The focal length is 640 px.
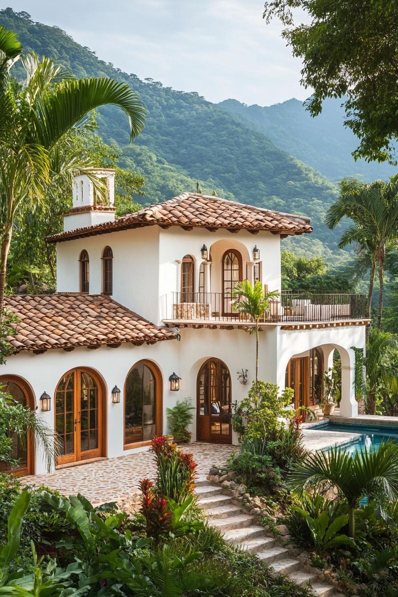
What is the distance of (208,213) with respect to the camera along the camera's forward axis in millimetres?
18359

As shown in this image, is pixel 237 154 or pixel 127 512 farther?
pixel 237 154

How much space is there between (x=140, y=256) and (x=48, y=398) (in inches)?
208

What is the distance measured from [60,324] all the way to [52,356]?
3.43 ft

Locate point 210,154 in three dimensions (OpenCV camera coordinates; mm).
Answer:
(968, -11859, 52250)

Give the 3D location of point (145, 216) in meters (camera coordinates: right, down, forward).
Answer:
(-1.39, -2.13, 16.58)

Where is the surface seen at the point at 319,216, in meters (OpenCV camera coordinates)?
(9.41, -6.40, 49.56)

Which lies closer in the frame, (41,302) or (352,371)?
(41,302)

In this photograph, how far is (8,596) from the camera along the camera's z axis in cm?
610

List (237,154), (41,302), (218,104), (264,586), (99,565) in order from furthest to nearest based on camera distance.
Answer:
(218,104) → (237,154) → (41,302) → (264,586) → (99,565)

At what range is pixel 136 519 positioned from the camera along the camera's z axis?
36.0 feet

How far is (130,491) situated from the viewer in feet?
42.0

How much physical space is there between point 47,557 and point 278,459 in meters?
6.75

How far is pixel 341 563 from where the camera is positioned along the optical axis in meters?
11.1

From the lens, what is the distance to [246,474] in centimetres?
1358

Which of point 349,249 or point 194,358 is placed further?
point 349,249

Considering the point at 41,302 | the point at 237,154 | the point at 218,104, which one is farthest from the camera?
the point at 218,104

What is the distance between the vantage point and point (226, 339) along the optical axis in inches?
687

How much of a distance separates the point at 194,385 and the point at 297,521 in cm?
664

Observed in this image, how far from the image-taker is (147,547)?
9719mm

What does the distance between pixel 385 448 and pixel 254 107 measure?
73.1m

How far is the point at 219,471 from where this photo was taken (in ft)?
45.7

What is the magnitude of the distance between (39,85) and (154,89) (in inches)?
2221
